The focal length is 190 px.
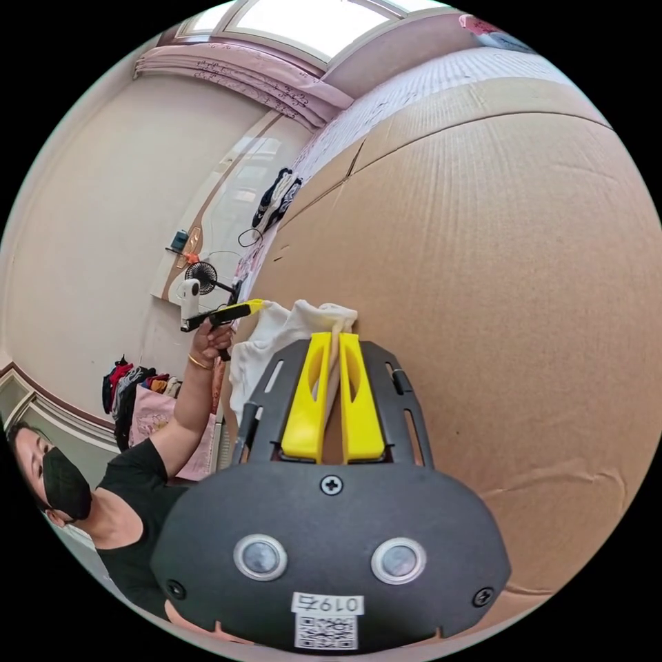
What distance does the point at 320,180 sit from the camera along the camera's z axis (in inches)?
32.32

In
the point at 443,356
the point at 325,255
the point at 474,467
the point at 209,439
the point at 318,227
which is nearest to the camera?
the point at 474,467

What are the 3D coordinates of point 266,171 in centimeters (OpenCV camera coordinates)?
(-83.0, -211.7, 181.5)

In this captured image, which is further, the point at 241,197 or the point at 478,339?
the point at 241,197

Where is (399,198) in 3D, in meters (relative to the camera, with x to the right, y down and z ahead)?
(0.141, -0.288, 0.324)

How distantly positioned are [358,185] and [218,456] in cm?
251.7

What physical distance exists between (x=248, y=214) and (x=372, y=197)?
206.3 cm

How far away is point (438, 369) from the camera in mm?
201

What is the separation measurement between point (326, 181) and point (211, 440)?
2383 mm

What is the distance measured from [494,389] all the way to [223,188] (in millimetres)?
2764

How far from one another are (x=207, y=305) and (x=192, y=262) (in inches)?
19.79

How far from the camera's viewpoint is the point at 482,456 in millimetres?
132

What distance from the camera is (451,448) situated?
15.9 cm

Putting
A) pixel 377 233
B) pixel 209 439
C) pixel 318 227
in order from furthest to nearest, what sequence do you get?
1. pixel 209 439
2. pixel 318 227
3. pixel 377 233

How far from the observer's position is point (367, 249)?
0.364 meters

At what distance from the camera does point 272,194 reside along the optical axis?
4.076ft

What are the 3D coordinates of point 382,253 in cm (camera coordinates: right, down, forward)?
(9.3, -15.6, 32.8)

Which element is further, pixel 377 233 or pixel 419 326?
pixel 377 233

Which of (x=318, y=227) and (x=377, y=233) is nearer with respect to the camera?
(x=377, y=233)

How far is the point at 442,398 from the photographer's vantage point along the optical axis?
186 millimetres

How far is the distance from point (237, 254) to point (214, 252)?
0.272 meters

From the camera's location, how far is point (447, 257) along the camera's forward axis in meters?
0.220

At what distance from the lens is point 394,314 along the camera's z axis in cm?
27.2
